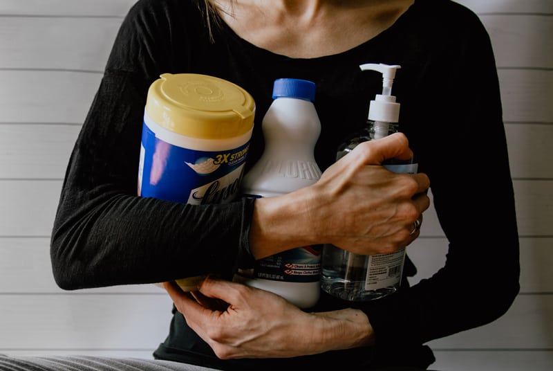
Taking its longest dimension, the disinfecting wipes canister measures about 20.0 cm.
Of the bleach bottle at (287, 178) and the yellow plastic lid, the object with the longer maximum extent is the bleach bottle.
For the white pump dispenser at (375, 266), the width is 8.6 cm.
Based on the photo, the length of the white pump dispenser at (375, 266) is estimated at 25.7 cm.
